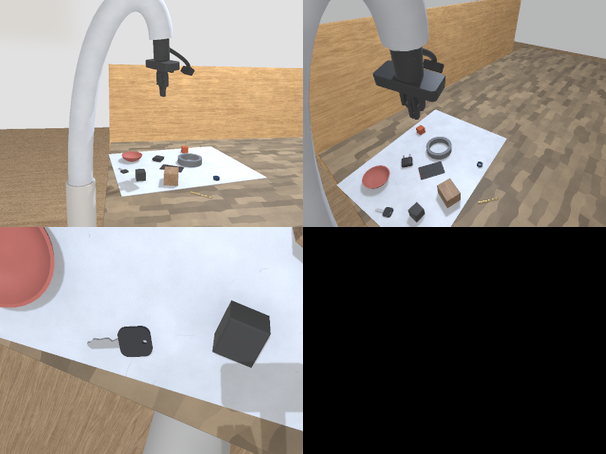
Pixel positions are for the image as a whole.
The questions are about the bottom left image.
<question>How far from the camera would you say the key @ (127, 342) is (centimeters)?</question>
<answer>Approximately 41.9 cm.</answer>
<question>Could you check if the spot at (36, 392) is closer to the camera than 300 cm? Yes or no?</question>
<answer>yes</answer>
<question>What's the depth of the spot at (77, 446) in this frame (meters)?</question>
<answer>The spot at (77, 446) sits about 1.598 m away.</answer>
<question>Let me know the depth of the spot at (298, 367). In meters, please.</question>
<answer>That's 0.408 m.</answer>
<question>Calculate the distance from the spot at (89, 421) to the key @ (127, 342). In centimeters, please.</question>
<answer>About 115.9 cm, straight-line.</answer>
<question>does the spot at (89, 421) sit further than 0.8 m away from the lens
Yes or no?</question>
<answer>yes</answer>
